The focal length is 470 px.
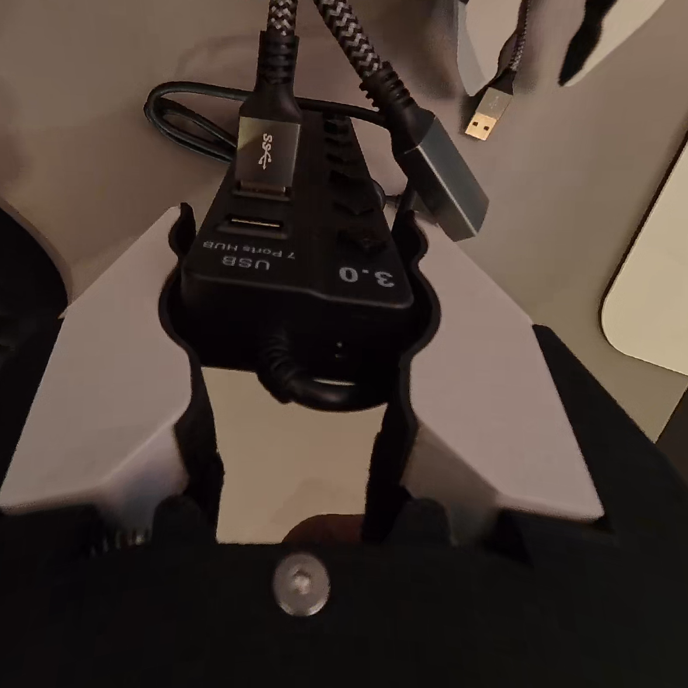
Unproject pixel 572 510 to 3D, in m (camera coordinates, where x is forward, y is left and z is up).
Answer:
(0.069, -0.029, -0.020)

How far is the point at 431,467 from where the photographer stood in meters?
0.075

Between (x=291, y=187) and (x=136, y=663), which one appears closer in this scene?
(x=136, y=663)

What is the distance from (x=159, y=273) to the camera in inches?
3.86

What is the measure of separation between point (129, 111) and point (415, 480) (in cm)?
22.4

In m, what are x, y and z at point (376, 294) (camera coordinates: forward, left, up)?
(0.090, -0.006, 0.010)

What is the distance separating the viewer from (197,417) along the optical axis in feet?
0.249

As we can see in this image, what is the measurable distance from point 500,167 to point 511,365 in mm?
201

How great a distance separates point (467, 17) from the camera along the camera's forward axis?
17.3cm

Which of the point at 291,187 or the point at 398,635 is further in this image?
the point at 291,187

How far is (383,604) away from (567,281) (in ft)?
0.888

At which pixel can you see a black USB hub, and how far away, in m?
(302, 264), 0.092 m

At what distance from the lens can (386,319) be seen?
0.090 meters

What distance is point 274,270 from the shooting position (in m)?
0.088

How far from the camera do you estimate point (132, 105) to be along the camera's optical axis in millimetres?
209

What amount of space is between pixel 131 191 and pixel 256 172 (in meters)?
0.152

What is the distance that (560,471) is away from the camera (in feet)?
0.238
